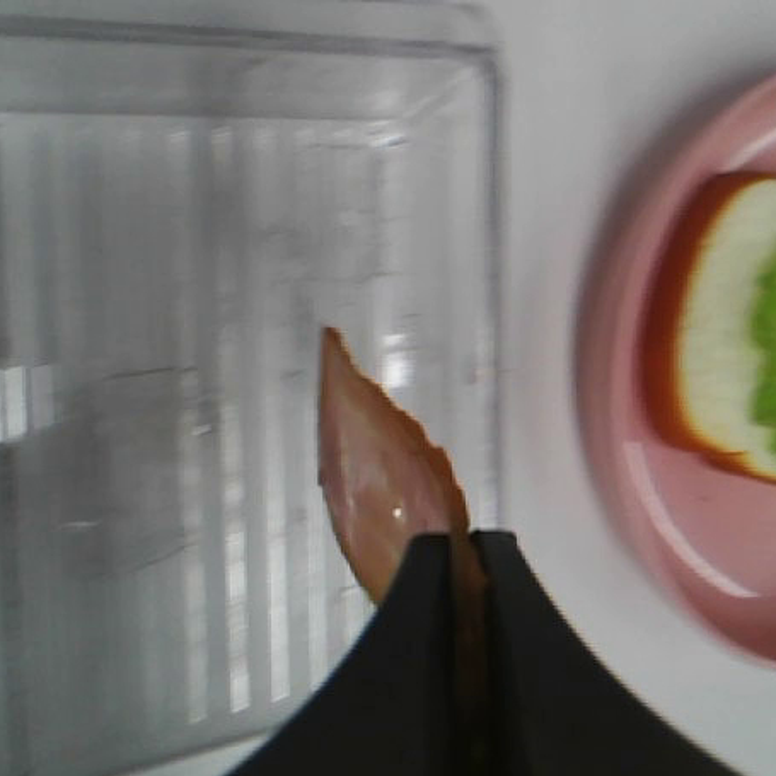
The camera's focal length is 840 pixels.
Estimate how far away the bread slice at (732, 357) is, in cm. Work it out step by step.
True size ≈ 9.7 cm
Opposite edges: (719, 464), (755, 175)
Apparent size = √((755 − 719)² + (464 − 175)²) = 291 px
Distance from the camera = focal length × true size ÷ apparent size = 840 × 9.7 ÷ 291 = 28.0 cm
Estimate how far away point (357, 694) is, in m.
0.08
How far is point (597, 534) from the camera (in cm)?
28.9
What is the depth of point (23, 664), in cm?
21.7
